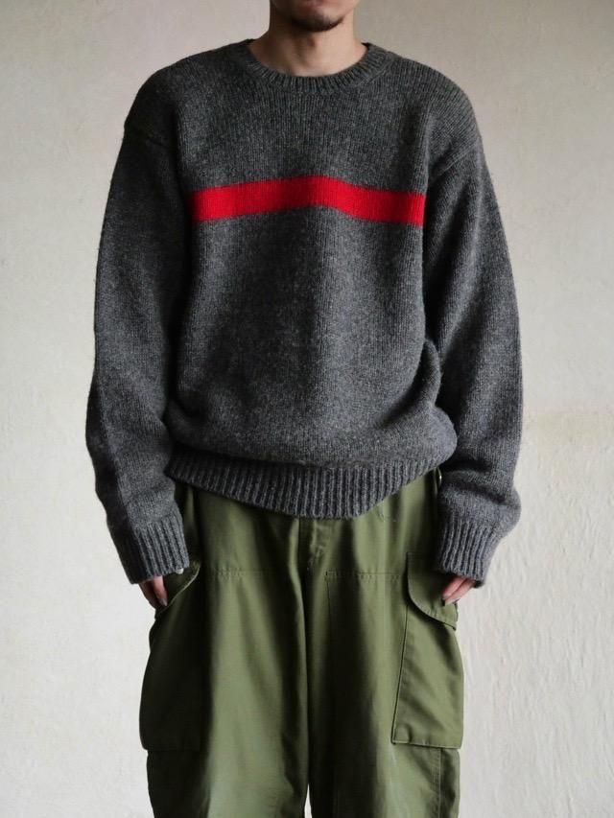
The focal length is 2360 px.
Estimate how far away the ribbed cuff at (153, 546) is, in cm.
323.0
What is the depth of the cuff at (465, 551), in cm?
336.0
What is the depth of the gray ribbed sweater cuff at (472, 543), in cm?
336.0
